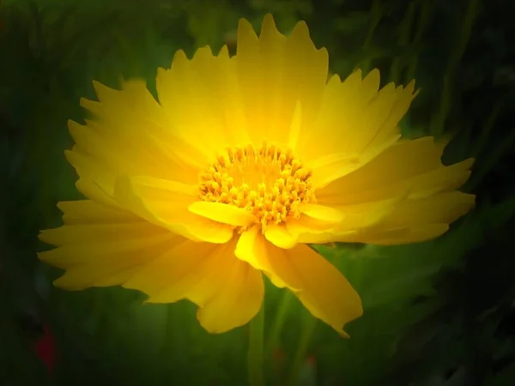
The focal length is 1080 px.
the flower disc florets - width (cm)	1.4
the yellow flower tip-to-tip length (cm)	5.1
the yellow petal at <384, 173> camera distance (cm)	13.4
